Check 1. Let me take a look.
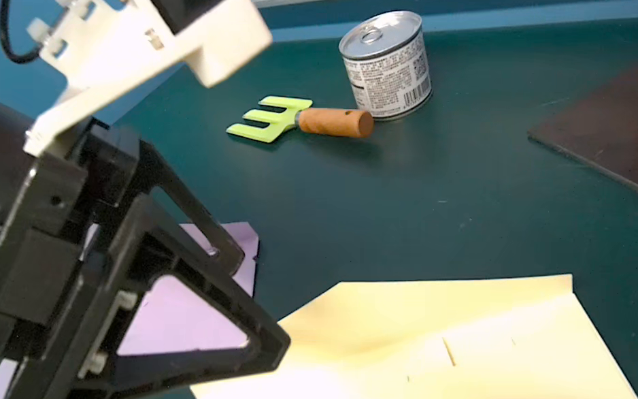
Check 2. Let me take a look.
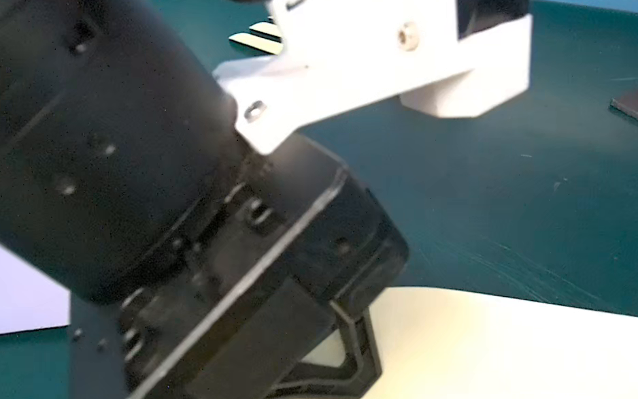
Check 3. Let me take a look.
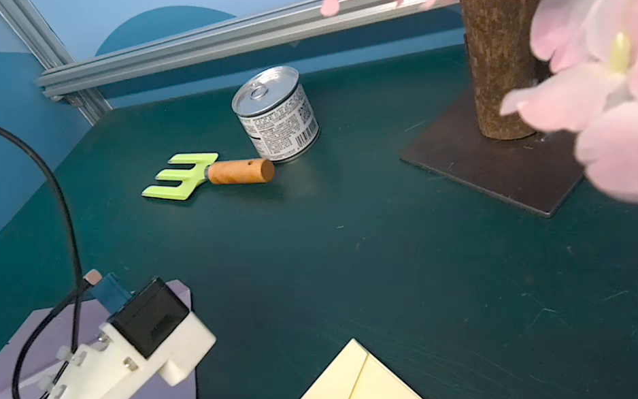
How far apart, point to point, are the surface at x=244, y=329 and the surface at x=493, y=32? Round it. 0.28 m.
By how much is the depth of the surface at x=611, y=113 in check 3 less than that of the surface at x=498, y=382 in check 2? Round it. 0.09 m.
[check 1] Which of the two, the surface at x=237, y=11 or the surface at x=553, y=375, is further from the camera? The surface at x=553, y=375.
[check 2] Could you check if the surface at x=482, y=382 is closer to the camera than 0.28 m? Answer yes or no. Yes.
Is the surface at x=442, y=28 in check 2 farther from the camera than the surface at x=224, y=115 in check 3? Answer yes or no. No.
